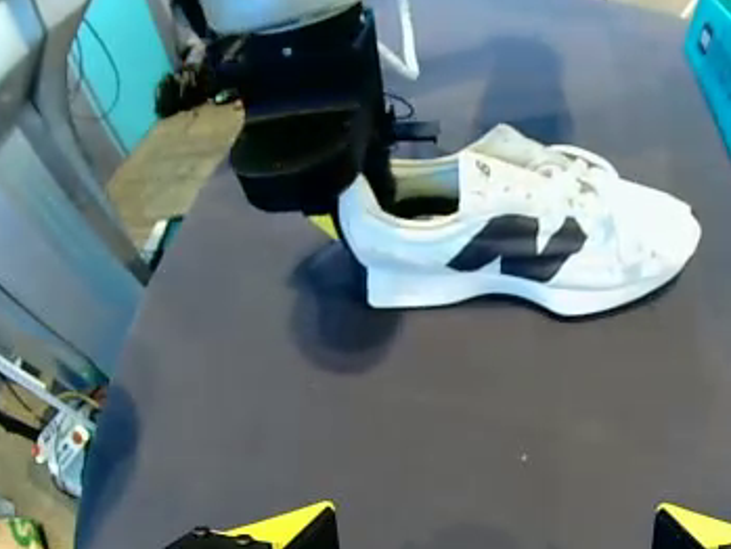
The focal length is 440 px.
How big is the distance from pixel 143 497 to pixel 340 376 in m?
0.213

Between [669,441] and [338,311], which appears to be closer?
[669,441]

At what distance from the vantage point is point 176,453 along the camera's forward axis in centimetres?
33.3

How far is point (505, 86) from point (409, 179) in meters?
0.304

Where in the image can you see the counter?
[637,426]

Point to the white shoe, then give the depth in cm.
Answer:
(530,244), 29.4 cm

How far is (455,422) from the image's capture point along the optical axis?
29.6cm

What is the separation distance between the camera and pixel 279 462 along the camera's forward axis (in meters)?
0.309

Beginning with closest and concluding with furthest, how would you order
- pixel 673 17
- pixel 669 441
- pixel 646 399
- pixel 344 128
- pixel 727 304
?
pixel 344 128 → pixel 669 441 → pixel 646 399 → pixel 727 304 → pixel 673 17

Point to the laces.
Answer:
(568,166)

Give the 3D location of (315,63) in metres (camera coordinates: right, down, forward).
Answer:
(-0.033, -0.111, 0.215)

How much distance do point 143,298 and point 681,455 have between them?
528mm

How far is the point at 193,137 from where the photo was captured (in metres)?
2.170

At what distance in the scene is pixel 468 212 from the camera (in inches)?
11.60

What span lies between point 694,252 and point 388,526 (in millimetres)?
363

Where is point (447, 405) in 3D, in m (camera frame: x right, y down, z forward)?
(0.058, 0.094, 0.305)

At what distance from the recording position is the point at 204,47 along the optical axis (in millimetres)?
2473

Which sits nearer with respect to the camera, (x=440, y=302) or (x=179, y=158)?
(x=440, y=302)

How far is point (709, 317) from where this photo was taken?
0.955 ft

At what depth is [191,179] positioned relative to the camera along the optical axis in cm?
192.7
